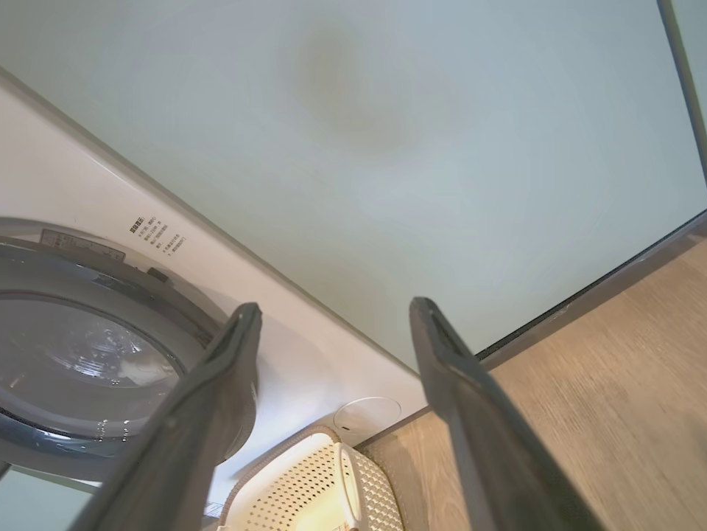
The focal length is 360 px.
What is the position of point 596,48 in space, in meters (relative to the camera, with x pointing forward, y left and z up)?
(0.315, -0.213, 0.190)

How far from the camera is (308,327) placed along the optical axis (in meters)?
0.450

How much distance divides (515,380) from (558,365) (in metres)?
0.066

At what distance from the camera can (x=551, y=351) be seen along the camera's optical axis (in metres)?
0.558

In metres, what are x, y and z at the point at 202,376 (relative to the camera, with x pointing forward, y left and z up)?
(0.076, 0.033, -0.024)

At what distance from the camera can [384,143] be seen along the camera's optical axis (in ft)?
1.090

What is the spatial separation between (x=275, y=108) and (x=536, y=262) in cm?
35.2

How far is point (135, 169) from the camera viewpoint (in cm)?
30.6

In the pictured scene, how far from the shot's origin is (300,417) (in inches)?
22.21

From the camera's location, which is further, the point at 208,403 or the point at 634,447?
the point at 634,447

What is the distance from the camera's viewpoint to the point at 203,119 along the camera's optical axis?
0.963ft

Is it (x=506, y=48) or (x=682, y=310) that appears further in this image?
(x=682, y=310)

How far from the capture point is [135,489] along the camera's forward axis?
0.054 m

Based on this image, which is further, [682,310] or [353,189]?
[682,310]

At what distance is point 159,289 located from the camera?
1.145 feet

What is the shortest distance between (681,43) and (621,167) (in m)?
0.119

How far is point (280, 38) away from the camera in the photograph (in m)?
0.271

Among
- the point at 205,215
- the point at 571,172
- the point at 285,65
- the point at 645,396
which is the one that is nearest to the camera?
the point at 285,65

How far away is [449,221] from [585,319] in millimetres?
321

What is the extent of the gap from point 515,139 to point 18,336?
0.658m

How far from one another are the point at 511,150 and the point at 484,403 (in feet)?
1.123

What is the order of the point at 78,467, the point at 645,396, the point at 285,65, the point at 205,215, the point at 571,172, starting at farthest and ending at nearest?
1. the point at 78,467
2. the point at 645,396
3. the point at 571,172
4. the point at 205,215
5. the point at 285,65

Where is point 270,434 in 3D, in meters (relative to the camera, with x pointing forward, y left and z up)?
(0.582, 0.136, -0.277)
